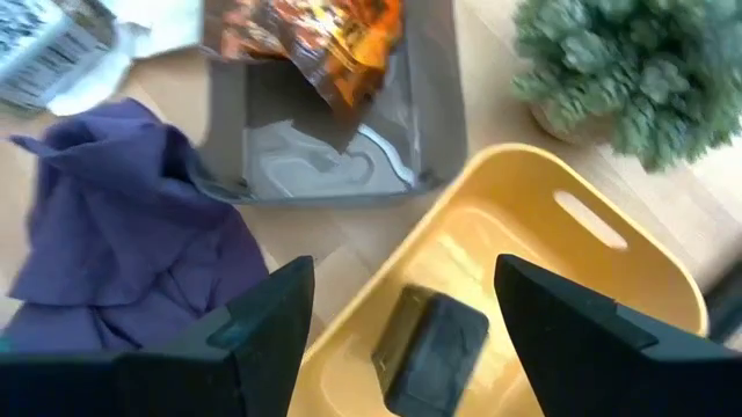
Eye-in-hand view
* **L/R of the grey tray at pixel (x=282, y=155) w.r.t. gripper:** left
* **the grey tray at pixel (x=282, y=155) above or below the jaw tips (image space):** above
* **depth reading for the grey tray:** 269 millimeters
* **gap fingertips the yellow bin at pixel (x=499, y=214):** 179 millimeters
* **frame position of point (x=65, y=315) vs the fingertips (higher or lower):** lower
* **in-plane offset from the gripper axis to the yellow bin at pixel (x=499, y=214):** 80 millimeters to the right / 43 millimeters down
